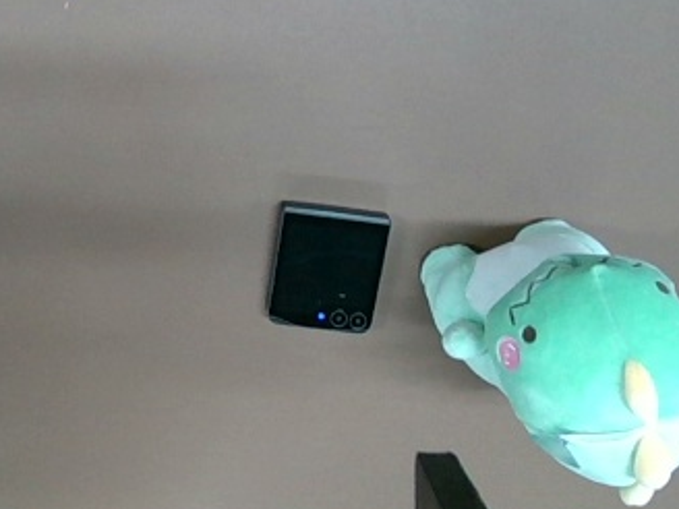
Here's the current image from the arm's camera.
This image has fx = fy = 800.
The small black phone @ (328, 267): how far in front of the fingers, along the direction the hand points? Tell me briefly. Something like 36.3 centimetres.
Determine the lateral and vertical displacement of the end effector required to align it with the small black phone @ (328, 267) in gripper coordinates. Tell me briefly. Shift 7.7 centimetres to the right and 4.1 centimetres down.
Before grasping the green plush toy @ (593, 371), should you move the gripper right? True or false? True.
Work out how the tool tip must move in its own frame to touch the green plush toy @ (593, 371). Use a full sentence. It's 17.9 centimetres to the right, 5.2 centimetres down and 19.7 centimetres forward in the gripper's frame.
